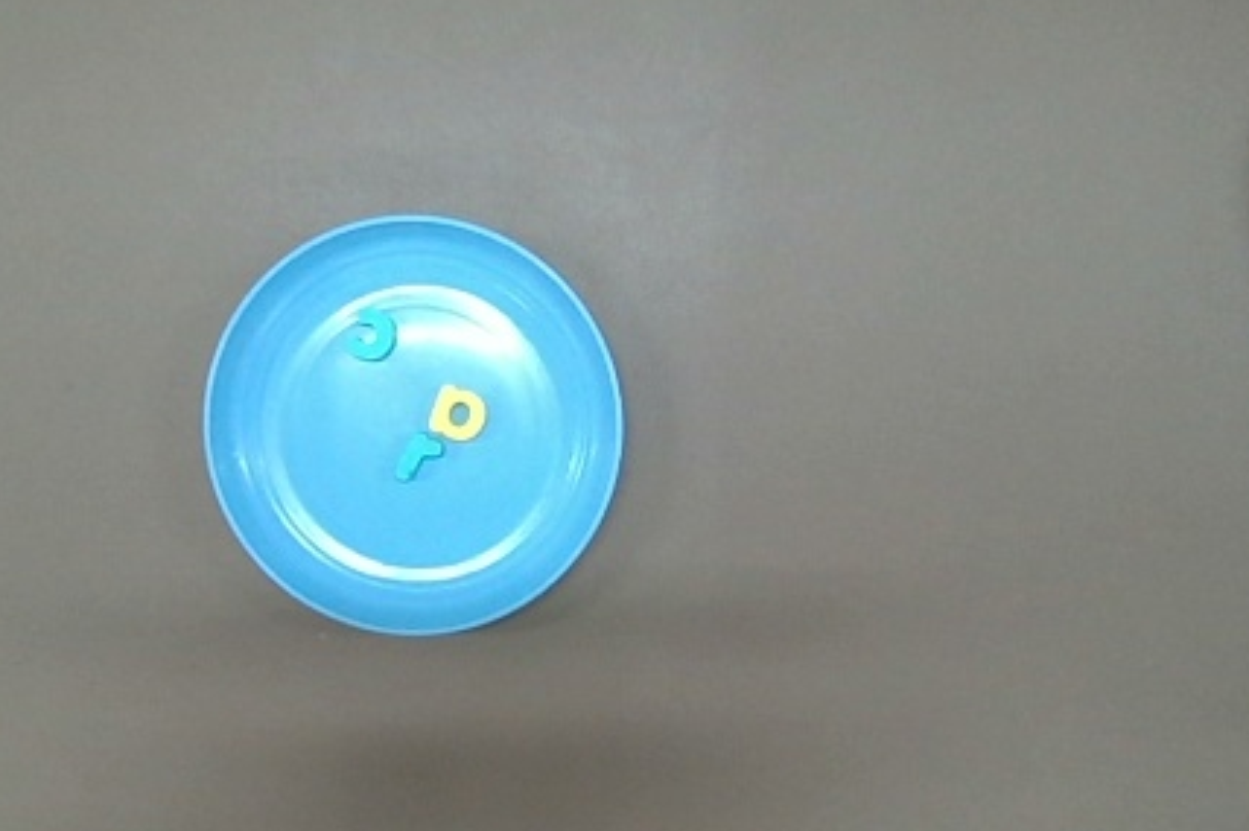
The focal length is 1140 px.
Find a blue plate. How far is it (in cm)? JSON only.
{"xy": [412, 427], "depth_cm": 55.2}
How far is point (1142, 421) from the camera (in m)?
0.551
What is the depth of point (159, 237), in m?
0.545
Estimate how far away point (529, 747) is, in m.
0.580
